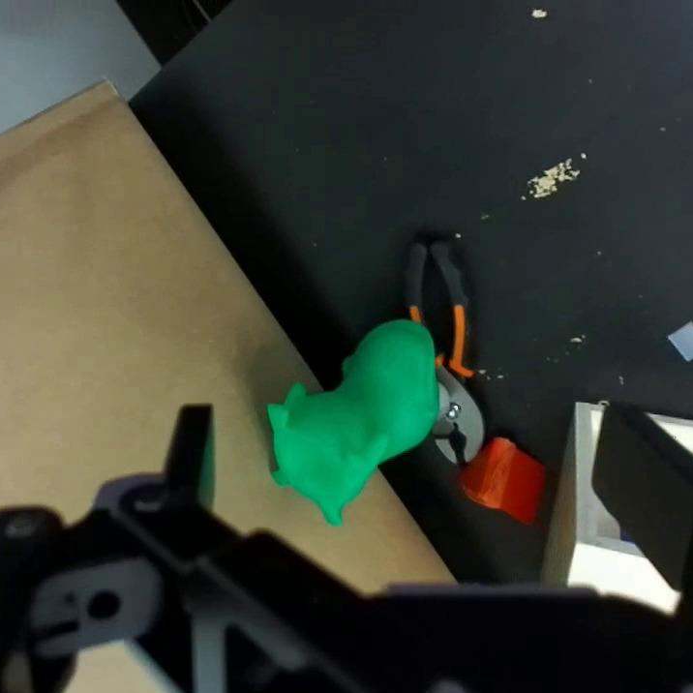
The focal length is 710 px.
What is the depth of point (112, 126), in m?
0.445
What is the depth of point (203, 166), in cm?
48.4
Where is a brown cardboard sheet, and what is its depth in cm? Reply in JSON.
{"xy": [31, 290], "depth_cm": 38.9}
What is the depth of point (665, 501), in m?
0.131
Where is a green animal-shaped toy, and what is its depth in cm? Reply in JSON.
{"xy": [364, 422], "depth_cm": 42.6}
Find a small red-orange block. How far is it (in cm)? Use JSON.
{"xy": [504, 479], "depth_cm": 48.2}
